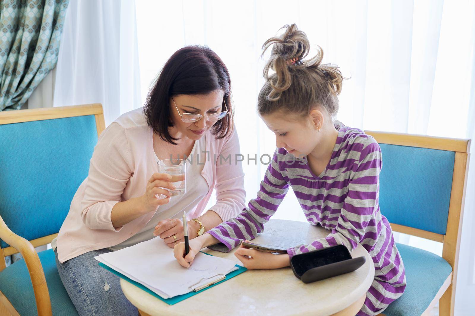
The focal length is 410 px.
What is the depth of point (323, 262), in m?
1.066
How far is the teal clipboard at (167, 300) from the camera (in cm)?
104.4
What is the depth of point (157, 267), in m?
1.126
